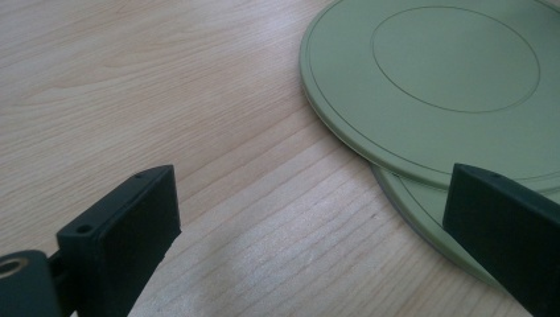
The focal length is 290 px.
Find which of pixel (x=184, y=21) and pixel (x=517, y=274) lies farther from the camera.
Answer:
Pixel (x=184, y=21).
Find the depth of pixel (x=86, y=171). In millimetres, please.
Answer:
141 millimetres.
Please report the distance between the lens and pixel (x=511, y=131). In millimetres, please.
Answer:
128 millimetres.
